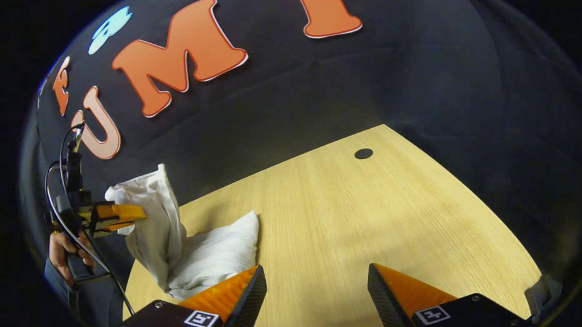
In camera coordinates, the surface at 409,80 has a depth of 52.7 centimeters.
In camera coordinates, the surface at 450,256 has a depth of 21.7 centimeters.
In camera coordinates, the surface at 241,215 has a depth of 58.7 centimeters.
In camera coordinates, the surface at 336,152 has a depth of 64.1 centimeters.
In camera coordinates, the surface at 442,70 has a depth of 41.4 centimeters.
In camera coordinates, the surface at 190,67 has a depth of 46.3 centimeters.
